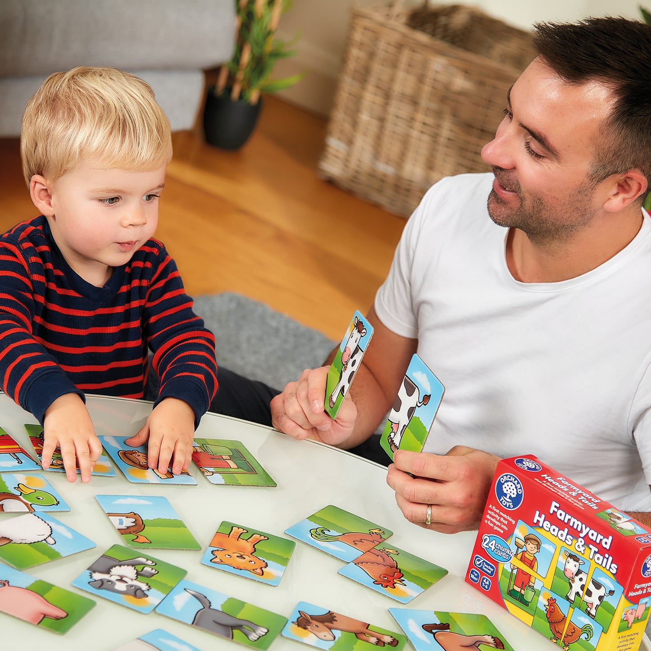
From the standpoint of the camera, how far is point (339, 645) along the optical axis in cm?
69

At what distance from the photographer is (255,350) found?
2195 mm

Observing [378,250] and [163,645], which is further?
[378,250]

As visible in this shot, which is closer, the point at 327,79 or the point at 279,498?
the point at 279,498

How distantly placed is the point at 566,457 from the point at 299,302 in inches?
58.5

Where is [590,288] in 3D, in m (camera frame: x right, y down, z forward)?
(0.39, -0.05, 1.13)

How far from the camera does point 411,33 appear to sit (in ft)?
10.1

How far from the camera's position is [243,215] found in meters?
2.98

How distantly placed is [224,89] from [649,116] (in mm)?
2662

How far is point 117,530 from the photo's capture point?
76cm

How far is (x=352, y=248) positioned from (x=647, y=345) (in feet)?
6.49

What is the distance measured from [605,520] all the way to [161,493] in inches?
17.9

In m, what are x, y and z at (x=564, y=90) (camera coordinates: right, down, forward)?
(0.33, -0.33, 1.08)

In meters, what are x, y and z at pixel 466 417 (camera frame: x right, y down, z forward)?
(0.22, 0.14, 1.21)

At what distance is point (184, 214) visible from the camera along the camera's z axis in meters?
2.82

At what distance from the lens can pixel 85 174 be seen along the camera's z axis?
100cm

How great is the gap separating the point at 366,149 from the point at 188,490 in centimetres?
270

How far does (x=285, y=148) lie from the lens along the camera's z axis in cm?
376

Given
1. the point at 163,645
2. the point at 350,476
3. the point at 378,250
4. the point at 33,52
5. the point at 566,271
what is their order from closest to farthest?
the point at 163,645 < the point at 350,476 < the point at 566,271 < the point at 33,52 < the point at 378,250

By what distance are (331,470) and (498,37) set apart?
3296mm

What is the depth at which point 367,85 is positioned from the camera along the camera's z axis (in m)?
3.24

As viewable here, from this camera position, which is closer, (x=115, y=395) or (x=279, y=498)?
(x=279, y=498)

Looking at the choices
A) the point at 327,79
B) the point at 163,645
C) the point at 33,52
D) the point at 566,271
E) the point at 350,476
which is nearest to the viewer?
the point at 163,645
